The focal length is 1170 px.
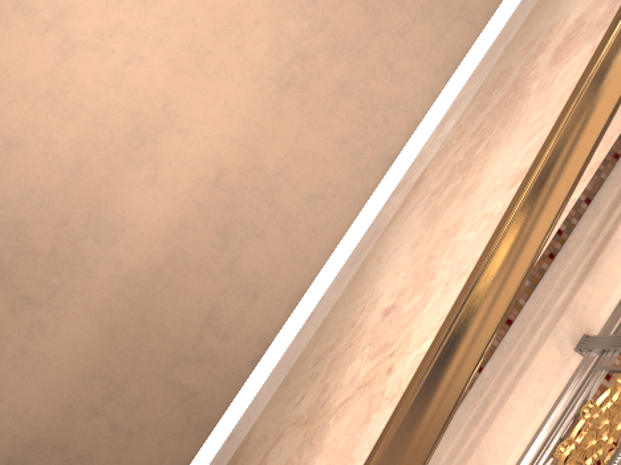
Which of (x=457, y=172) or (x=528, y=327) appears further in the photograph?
(x=457, y=172)

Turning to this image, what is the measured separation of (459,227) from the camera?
4217 millimetres

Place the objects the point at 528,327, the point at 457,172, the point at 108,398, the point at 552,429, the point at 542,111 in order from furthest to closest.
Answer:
1. the point at 108,398
2. the point at 457,172
3. the point at 542,111
4. the point at 528,327
5. the point at 552,429

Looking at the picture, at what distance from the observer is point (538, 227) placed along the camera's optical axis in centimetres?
276

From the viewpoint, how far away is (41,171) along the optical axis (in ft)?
19.2

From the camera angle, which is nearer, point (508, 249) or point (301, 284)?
point (508, 249)

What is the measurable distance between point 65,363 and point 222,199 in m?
1.16

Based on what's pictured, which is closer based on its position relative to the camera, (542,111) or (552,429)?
(552,429)

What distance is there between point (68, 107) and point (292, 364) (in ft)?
5.73

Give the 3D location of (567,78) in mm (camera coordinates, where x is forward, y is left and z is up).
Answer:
(4216, -896, 537)

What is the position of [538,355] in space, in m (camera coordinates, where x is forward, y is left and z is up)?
(2.84, -0.54, -0.30)

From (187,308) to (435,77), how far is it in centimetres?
180

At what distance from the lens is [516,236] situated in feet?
8.97

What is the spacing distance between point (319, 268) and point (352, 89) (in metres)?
0.96

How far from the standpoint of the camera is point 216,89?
6.06 meters

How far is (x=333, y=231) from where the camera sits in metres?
6.10

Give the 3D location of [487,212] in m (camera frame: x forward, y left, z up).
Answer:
(3.98, -0.59, 0.06)

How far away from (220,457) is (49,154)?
5.75 feet

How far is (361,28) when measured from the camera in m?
6.26

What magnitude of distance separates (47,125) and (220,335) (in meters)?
1.39

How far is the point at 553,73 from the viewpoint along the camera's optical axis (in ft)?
14.7

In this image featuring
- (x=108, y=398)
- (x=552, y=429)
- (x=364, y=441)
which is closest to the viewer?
(x=552, y=429)

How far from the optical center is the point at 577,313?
2.87 meters
